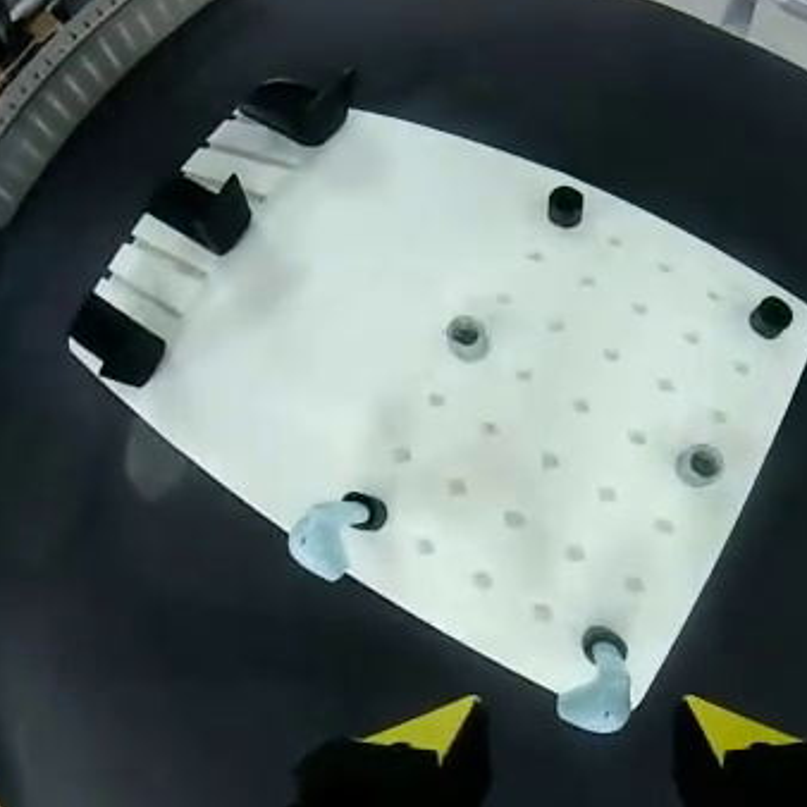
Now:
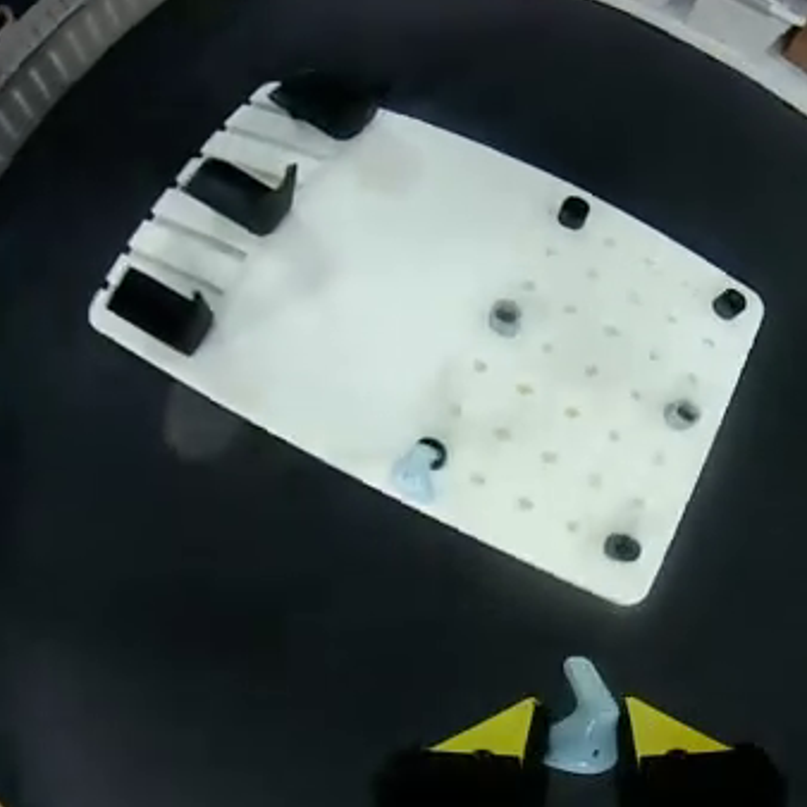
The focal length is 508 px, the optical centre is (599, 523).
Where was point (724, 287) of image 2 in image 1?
[765, 295]
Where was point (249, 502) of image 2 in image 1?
[190, 549]
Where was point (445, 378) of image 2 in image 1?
[393, 414]
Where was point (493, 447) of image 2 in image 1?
[445, 504]
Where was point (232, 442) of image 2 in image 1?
[178, 482]
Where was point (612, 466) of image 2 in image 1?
[601, 534]
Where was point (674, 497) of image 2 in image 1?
[685, 579]
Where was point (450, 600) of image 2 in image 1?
[392, 687]
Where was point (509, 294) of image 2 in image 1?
[478, 309]
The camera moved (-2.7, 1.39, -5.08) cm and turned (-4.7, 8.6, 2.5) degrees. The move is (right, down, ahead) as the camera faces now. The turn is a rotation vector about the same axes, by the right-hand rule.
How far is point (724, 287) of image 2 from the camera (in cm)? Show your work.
Match in image 1: (765, 295)
Lens distortion: too large to triangulate
Depth by eye ≈ 21.2 cm
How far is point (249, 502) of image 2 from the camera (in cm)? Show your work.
Match in image 1: (190, 549)
Lens distortion: too large to triangulate
Depth by eye ≈ 16.6 cm
